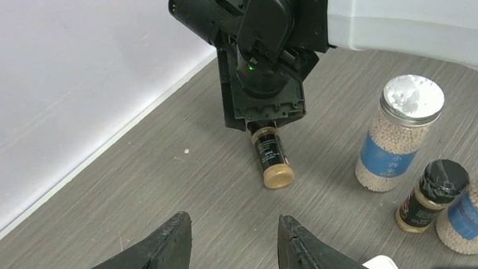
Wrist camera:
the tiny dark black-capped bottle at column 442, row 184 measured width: 3.7 centimeters
